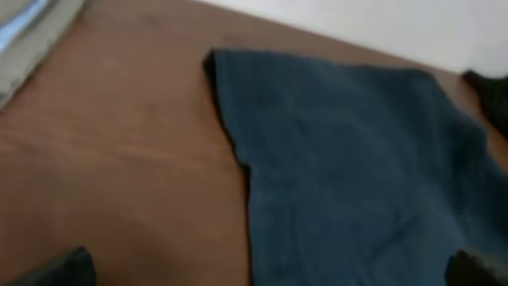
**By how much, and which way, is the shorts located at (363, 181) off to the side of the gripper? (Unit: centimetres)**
Best guess: 9.9 centimetres right.

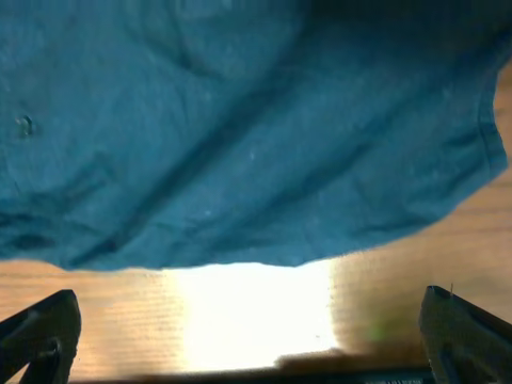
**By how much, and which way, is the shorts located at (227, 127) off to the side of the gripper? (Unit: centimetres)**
Best guess: 1.5 centimetres left.

